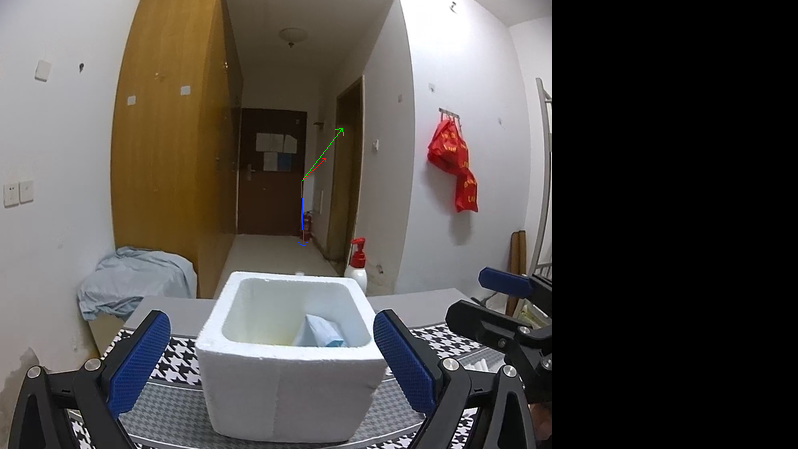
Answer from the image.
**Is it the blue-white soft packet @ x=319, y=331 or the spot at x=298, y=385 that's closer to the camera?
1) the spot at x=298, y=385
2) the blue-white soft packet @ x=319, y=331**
1

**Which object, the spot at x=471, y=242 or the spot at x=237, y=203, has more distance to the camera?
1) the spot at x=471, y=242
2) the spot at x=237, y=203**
2

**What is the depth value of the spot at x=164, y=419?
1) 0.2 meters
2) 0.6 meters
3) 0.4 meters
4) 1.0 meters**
1

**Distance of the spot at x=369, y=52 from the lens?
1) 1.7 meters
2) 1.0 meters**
1

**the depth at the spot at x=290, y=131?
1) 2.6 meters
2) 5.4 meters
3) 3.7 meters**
3

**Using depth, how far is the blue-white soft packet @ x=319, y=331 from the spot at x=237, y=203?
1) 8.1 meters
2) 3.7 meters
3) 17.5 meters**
2

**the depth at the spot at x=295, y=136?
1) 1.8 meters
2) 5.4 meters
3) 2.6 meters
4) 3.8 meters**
4

